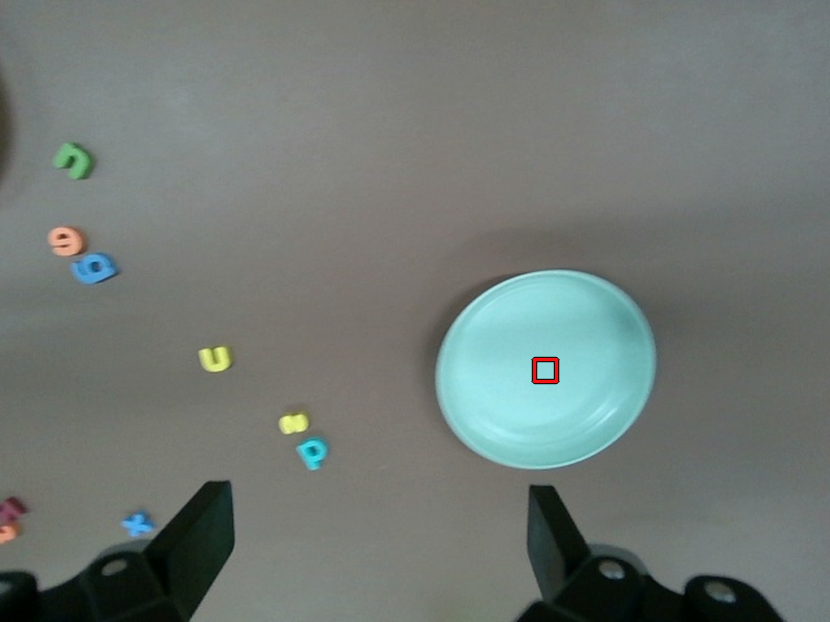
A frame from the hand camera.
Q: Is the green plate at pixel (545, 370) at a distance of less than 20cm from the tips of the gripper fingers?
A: no
